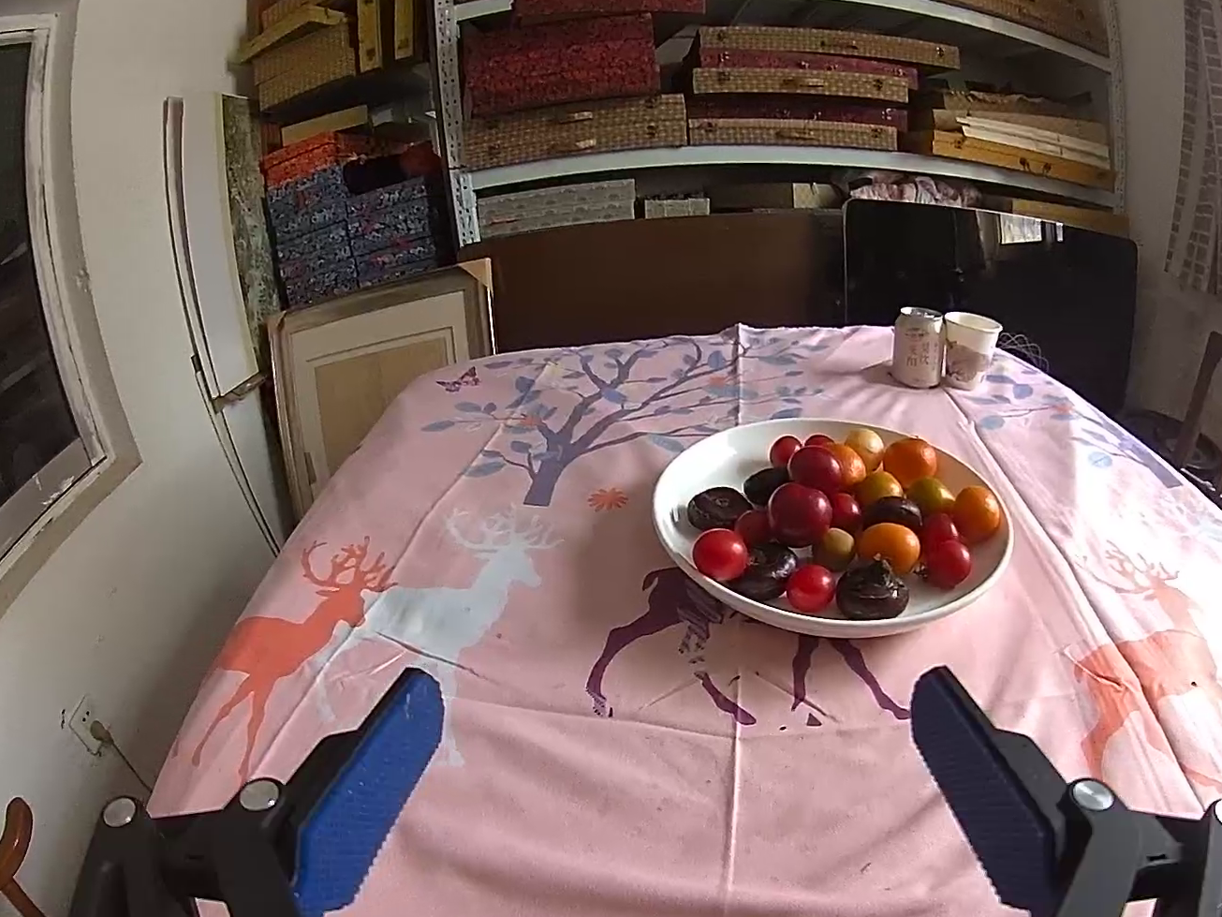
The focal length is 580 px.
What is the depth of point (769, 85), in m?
1.073
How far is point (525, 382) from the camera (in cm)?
71.6
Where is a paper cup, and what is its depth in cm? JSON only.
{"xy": [972, 335], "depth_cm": 60.0}
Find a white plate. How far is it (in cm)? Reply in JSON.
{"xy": [728, 458], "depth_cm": 47.2}
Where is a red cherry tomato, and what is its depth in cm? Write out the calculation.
Position in the image: (722, 554)
Edge pixels: (694, 543), (747, 563)
Apparent span = sqrt((747 - 694)^2 + (563 - 543)^2) = 57 px
Real span ≈ 3.3 cm
Depth = focal length * real span / apparent span = 580 * 3.3 / 57 = 33.6 cm
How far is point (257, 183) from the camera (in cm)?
109.3
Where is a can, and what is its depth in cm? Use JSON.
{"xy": [920, 327], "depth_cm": 61.5}
